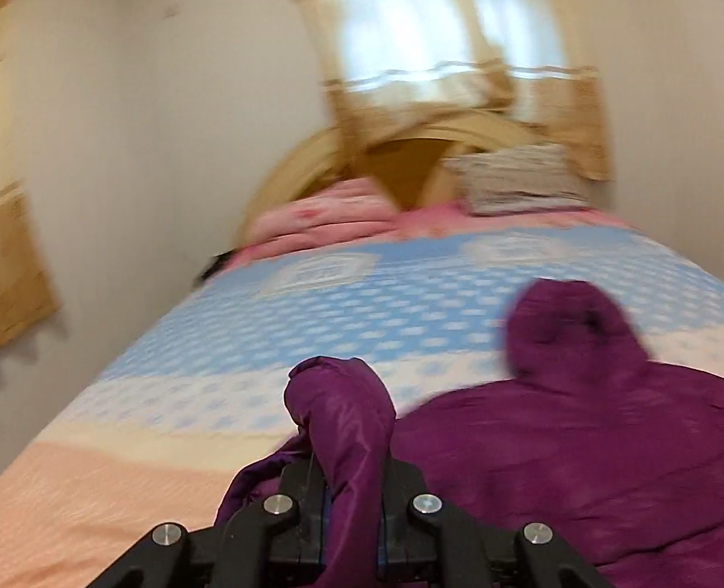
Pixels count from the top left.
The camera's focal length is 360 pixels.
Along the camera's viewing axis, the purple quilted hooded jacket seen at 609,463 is 0.227 meters out.
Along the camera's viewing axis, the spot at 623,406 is 0.278 meters out.
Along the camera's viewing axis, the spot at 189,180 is 1.735 meters out.
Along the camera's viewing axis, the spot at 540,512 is 0.201 meters out.
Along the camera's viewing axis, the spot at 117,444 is 0.392 meters out.
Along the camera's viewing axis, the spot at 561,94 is 1.282 meters out.
